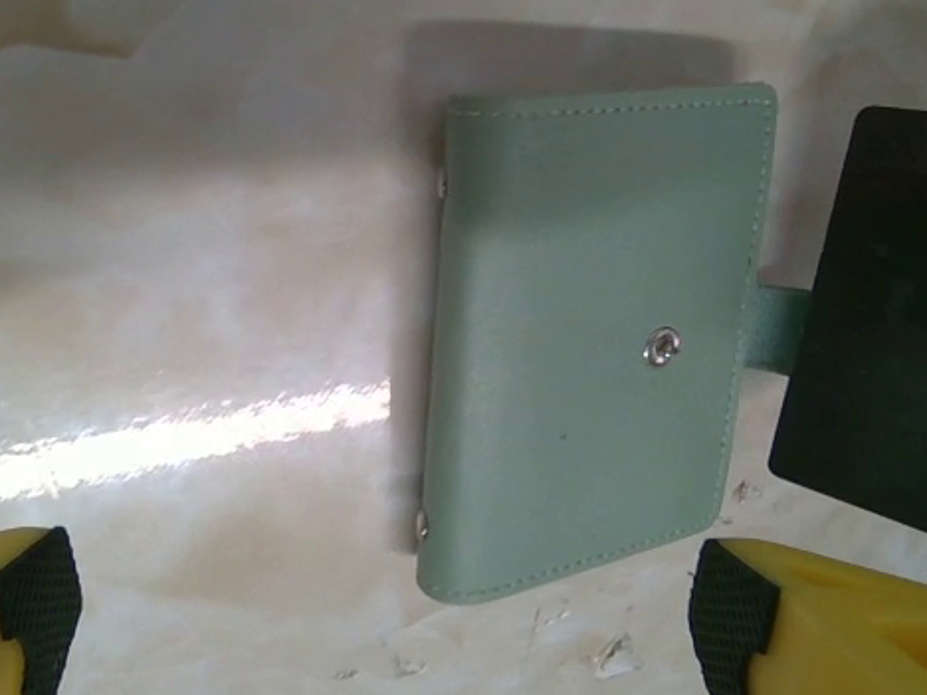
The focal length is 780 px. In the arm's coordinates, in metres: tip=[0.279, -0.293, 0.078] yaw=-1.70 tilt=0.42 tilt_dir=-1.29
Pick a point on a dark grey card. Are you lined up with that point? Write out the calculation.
Dark grey card: pixel (918, 331)
Where the gripper would land: (260, 377)
Offset right in the image ≈ 0.124 m
Offset up in the image ≈ 0.007 m
Image right, in the arm's axes = (cos(yaw), sin(yaw)) = (cos(-1.70), sin(-1.70)) = (-0.129, -0.992)
Image up, in the arm's axes = (-sin(yaw), cos(yaw)) = (0.992, -0.129)
Move = offset right · image right + offset up · image up = 0.124 · (-0.129, -0.992) + 0.007 · (0.992, -0.129) = (-0.009, -0.124) m
Goal = tip + move = (0.279, -0.293) + (-0.009, -0.124) = (0.270, -0.417) m
Distance to move = √((-0.009)² + (-0.124)²) = 0.124 m
Lined up (within 0.02 m)? 0.124 ≥ 0.02, so no
